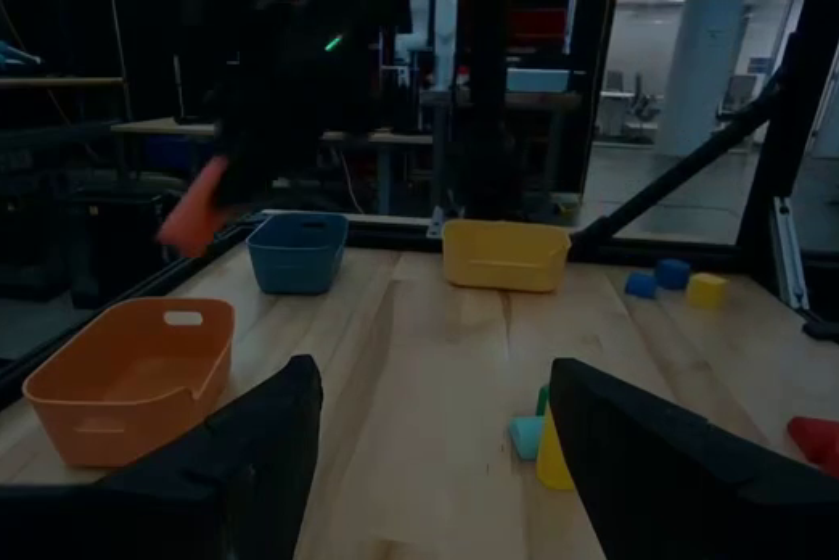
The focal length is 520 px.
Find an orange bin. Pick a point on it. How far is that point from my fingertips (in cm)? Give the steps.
Where the fingertips would meet: at (446, 386), depth ≈ 11.0 cm
Orange bin: at (127, 387), depth ≈ 41.2 cm
Ahead = object depth - fingertip depth = 41.2 - 11.0 = 30.2 cm
Right of the fingertips ≈ -22.5 cm
Down from the fingertips ≈ 5.4 cm
Total distance = √(ahead² + right² + down²) = √(30.2² + (-22.5)² + 5.4²) = 38.0 cm
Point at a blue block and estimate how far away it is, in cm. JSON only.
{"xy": [671, 271], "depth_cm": 63.7}
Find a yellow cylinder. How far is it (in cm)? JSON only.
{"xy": [552, 472], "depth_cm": 32.5}
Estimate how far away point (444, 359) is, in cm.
47.3
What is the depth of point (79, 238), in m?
2.314
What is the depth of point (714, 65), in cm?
368.2
